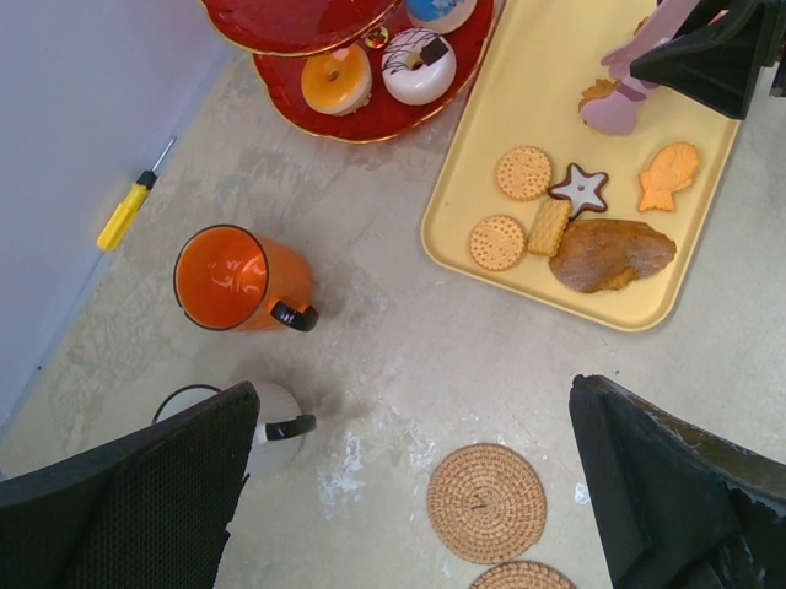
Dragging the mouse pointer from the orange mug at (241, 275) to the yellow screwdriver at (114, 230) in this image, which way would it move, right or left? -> Left
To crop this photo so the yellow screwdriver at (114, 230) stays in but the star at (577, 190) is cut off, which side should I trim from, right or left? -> Right
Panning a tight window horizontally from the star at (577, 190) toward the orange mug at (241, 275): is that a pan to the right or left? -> Left
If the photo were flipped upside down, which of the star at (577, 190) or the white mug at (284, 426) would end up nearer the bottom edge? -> The star
